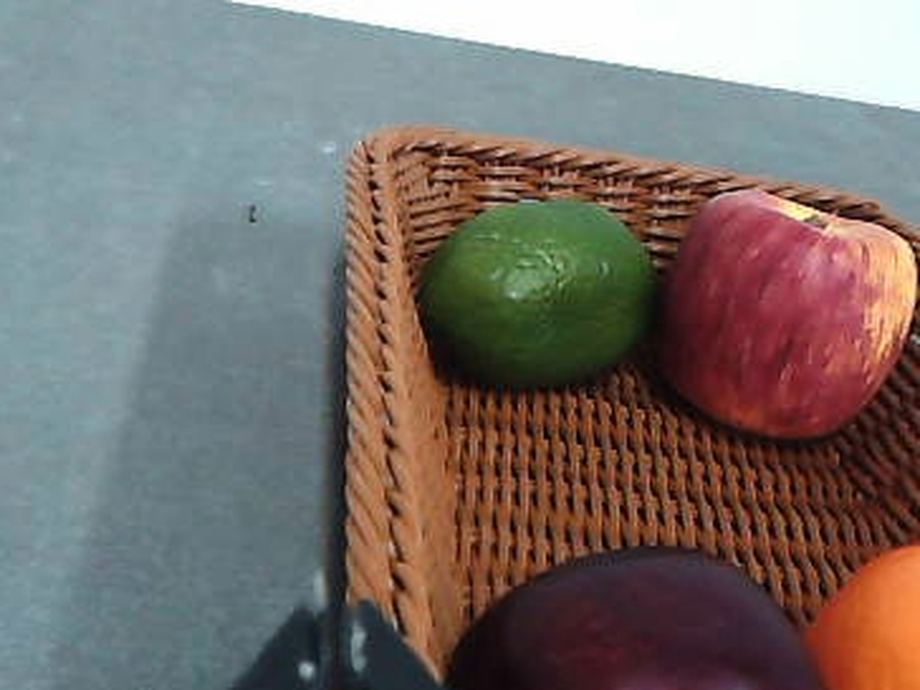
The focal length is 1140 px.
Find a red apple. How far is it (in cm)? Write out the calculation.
Pixel: (787, 299)
Endpoints: (750, 431), (815, 211)
Apparent span = sqrt((815 - 750)^2 + (431 - 211)^2) = 229 px
Real span ≈ 6.8 cm
Depth = focal length * real span / apparent span = 1140 * 6.8 / 229 = 33.9 cm
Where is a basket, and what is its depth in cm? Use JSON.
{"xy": [478, 489], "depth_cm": 32.1}
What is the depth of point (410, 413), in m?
0.253
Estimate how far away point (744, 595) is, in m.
0.212
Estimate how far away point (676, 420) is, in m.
0.367
